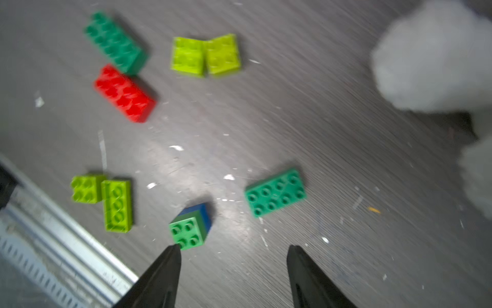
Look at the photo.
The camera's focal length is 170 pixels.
For someone facing the camera, would it be right to tell them the small green brick at <279, 191> is on their left compared to the lime oblong brick at <116, 194>?
A. no
B. yes
B
If the lime oblong brick at <116, 194> were pushed a little toward the right edge of the frame, would it get farther from the centre?
A. yes
B. no
B
